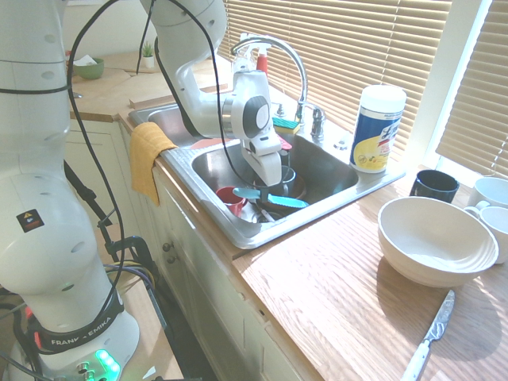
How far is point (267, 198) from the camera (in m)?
0.870
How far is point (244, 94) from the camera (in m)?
0.646
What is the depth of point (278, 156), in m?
0.734
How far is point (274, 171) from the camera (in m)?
0.737
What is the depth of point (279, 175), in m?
0.747
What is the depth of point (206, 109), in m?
0.655
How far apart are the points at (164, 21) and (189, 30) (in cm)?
3.4
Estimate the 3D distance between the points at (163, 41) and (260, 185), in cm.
44.4
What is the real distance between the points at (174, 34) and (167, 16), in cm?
2.9
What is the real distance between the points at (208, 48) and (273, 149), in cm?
29.3
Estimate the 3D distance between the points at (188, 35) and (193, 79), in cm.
17.7
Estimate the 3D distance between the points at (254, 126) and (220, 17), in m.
0.224
